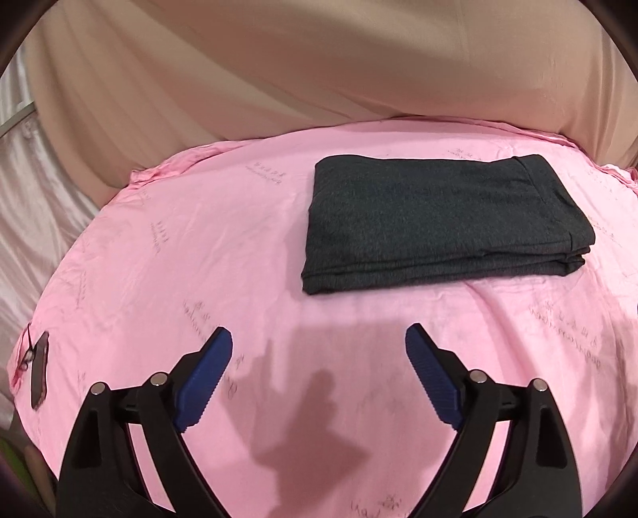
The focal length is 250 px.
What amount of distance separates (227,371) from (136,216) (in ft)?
1.392

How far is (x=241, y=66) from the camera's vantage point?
29.3 cm

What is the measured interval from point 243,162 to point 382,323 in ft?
1.310

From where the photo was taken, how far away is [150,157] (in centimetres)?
47.4

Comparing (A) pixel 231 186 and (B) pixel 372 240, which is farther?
(A) pixel 231 186

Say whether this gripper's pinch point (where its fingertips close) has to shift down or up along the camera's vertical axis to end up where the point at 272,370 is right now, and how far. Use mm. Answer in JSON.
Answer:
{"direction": "down", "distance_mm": 52}

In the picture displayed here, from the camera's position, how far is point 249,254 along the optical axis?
0.273 meters

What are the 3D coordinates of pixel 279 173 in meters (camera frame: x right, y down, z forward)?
(-0.062, -0.144, 0.386)

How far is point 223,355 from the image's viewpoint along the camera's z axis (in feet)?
0.330

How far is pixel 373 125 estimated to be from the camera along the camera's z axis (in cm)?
40.3

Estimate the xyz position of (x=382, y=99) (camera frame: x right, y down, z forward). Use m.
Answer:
(0.112, -0.272, 0.340)

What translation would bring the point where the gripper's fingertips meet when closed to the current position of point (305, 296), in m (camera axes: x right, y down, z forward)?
(-0.010, -0.003, 0.092)

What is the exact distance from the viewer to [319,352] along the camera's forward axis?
0.607 feet

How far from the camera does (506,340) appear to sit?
15.3 centimetres

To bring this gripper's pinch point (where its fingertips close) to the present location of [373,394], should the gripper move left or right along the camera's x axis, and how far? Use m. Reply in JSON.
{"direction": "right", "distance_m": 0.041}

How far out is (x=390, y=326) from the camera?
189mm

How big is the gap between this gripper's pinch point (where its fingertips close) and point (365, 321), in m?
0.079

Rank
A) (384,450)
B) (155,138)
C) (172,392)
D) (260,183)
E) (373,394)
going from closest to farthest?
(172,392)
(384,450)
(373,394)
(260,183)
(155,138)

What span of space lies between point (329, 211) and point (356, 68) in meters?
0.243

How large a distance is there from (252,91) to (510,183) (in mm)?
421

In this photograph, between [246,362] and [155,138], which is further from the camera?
[155,138]

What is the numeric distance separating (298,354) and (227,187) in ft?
1.058

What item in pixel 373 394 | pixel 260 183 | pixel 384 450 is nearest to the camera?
pixel 384 450

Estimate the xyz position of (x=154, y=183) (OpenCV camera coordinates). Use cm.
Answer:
(-40.5, -19.3, 49.6)

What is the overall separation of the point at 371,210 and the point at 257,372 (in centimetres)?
18.1

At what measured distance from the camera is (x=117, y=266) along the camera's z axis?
314 millimetres
